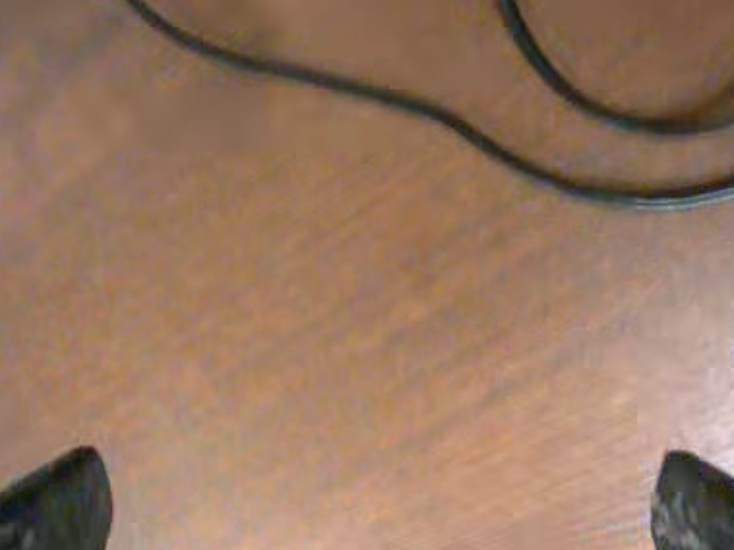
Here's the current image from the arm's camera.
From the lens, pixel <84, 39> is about 29cm away.
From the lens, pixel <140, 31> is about 28cm away.
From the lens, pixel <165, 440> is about 31cm away.
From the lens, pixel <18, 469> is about 33cm away.
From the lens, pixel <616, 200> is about 24cm away.
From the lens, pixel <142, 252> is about 30cm away.
